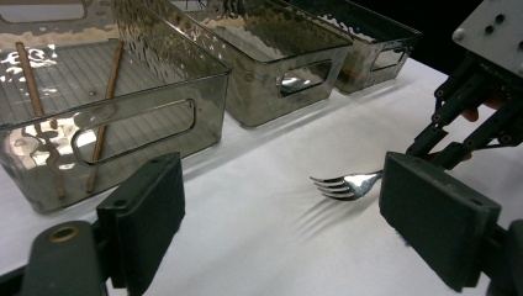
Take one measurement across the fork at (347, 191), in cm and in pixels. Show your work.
Physical size ≈ 2.2 cm
Opposite edges: (346, 176), (348, 200)
Apparent size = √((348 − 346)² + (200 − 176)²) = 24 px
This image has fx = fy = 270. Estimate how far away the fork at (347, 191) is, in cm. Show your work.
Depth = focal length × physical size / apparent size = 270 × 2.2 / 24 = 24.8 cm
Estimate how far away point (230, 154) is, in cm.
25.2
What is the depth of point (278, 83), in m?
0.263
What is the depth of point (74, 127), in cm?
15.3
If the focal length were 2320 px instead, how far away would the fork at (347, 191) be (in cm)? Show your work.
Depth = focal length × physical size / apparent size = 2320 × 2.2 / 24 = 212.7 cm
